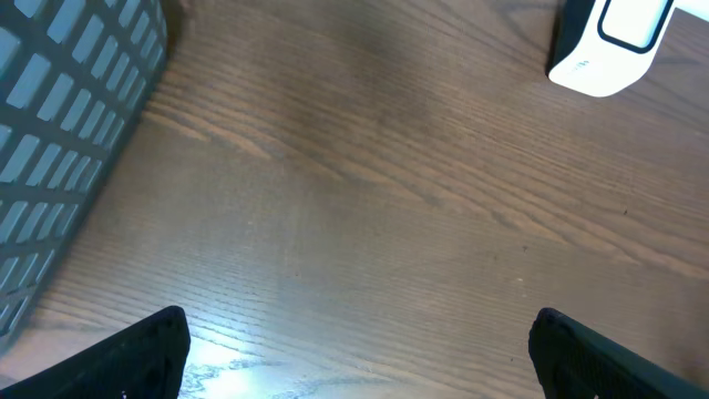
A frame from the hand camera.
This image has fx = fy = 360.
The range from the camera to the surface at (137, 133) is 32.6 cm.
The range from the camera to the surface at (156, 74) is 33.2 cm.
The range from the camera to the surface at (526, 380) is 39.2 cm.
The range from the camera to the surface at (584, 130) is 43.7 cm.
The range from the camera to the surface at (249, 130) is 34.8 cm.
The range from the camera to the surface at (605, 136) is 44.4 cm.
